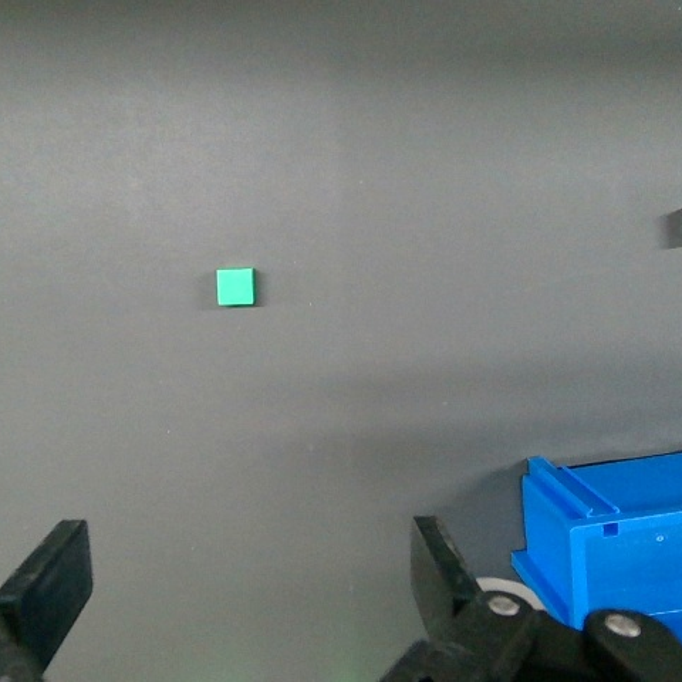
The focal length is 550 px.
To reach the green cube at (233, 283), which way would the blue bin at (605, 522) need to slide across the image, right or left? left
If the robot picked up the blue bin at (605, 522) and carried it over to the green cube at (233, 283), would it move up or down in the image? up
